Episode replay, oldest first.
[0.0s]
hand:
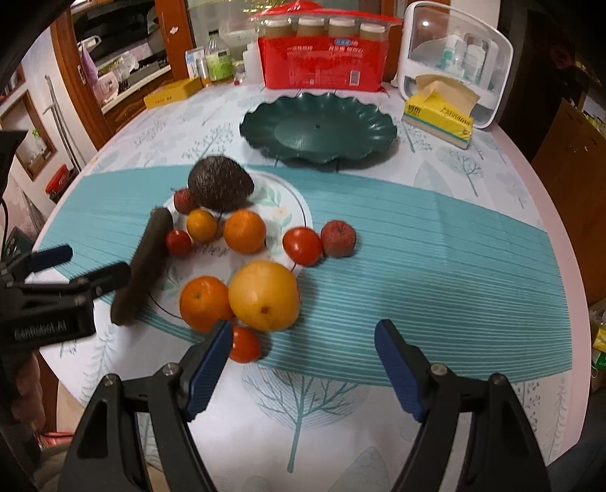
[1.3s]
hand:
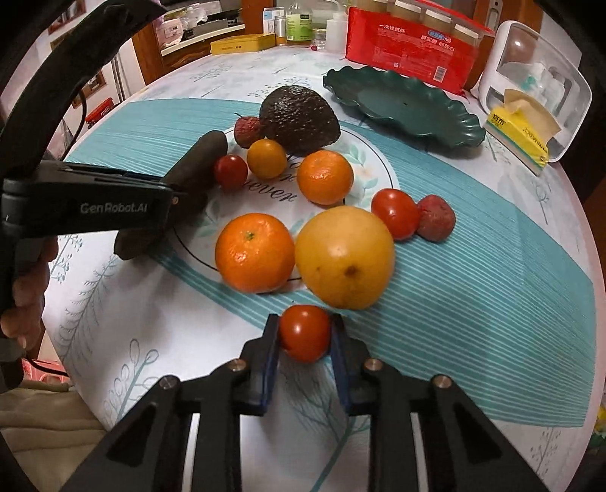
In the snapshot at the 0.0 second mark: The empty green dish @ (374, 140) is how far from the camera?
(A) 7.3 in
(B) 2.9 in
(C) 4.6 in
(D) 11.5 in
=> D
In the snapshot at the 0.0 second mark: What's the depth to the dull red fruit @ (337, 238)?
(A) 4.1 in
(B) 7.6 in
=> B
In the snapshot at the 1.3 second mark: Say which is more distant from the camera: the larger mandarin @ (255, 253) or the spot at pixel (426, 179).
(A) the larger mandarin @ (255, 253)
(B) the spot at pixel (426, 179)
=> B
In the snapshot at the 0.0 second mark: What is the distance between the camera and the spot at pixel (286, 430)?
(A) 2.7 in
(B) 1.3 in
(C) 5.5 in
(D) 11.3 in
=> C
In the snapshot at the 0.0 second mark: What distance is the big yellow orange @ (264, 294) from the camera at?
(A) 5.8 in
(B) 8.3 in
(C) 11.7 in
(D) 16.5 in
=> A
